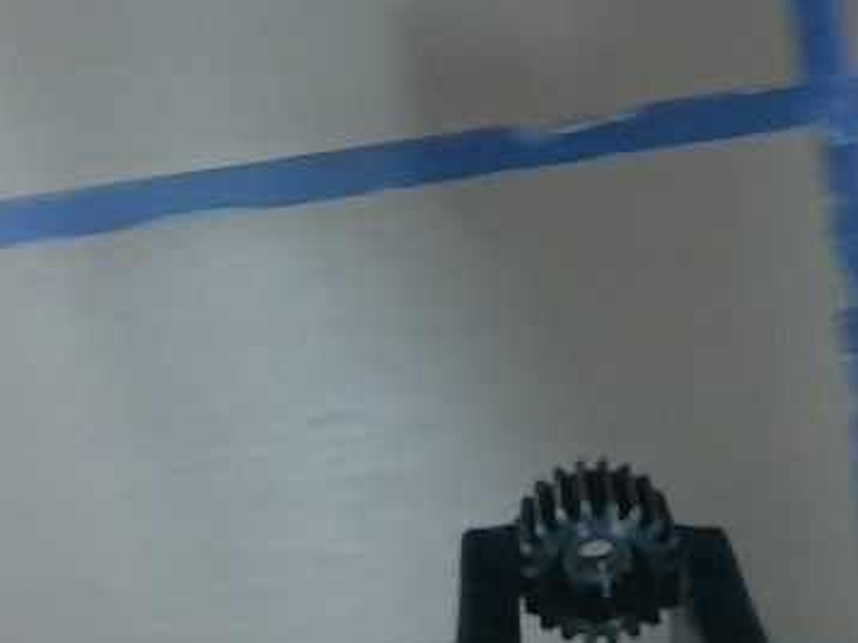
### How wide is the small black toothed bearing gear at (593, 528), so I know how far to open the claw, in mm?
Approximately 21 mm.

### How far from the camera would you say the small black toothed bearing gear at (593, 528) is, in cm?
About 15.0 cm.

